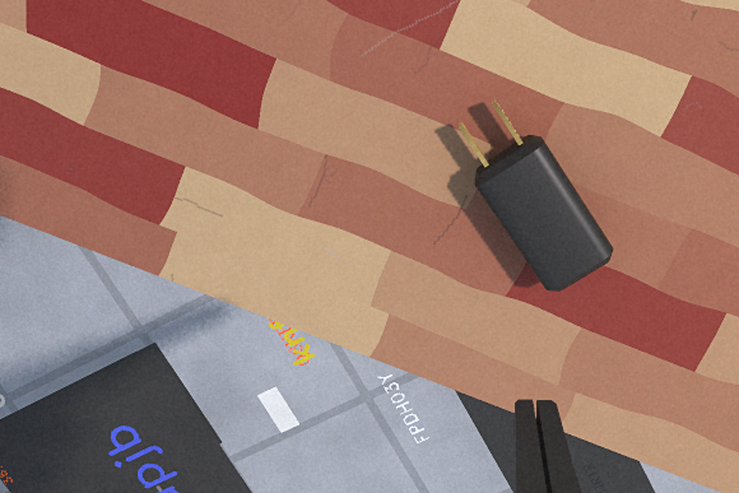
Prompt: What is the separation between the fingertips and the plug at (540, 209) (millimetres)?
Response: That's about 113 mm.

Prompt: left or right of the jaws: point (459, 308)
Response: Left!

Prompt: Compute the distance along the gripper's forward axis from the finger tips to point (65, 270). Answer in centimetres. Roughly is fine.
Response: I'd say 13 cm.

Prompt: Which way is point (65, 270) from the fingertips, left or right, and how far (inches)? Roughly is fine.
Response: My estimate is 6 in to the left.

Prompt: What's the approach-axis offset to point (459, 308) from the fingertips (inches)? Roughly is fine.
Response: 5 in ahead.

